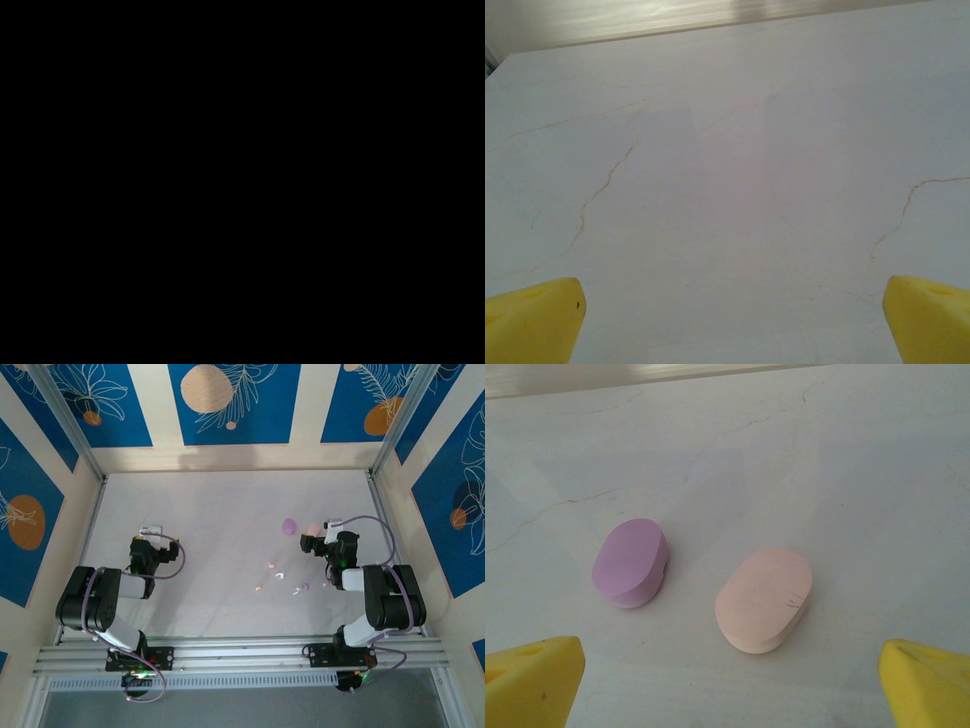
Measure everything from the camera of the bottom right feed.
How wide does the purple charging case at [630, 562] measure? My estimate is 0.046 m.
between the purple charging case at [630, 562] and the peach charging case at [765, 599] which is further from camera The purple charging case sits farther back.
